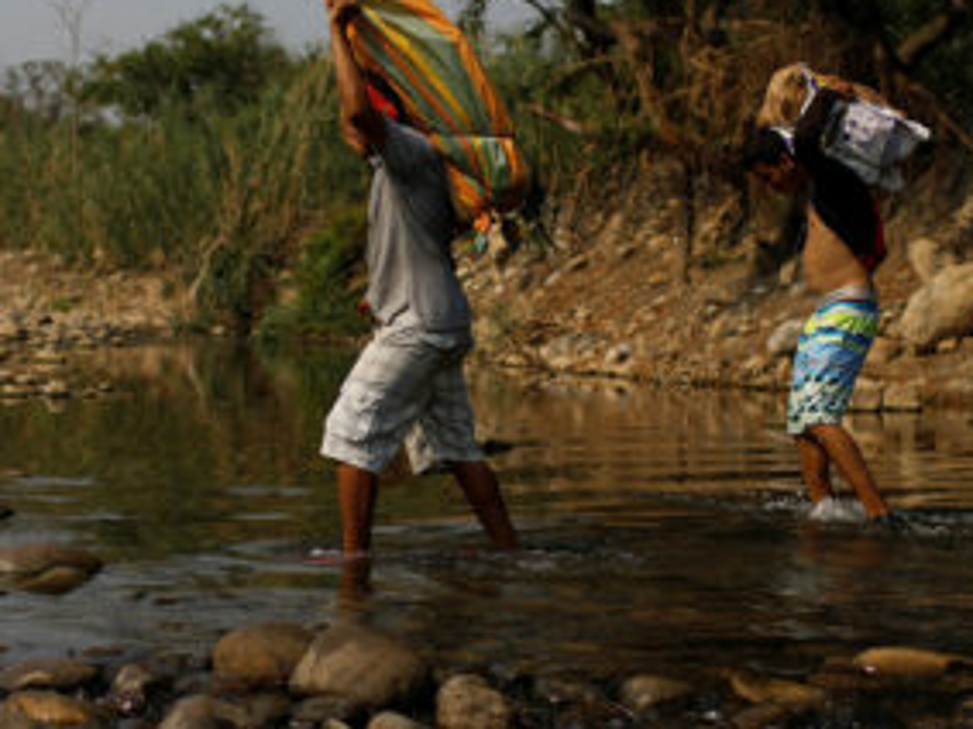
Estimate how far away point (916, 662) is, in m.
4.479
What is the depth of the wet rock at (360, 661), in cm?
429.3
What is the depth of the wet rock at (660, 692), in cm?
424.2
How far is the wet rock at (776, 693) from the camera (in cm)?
426.2
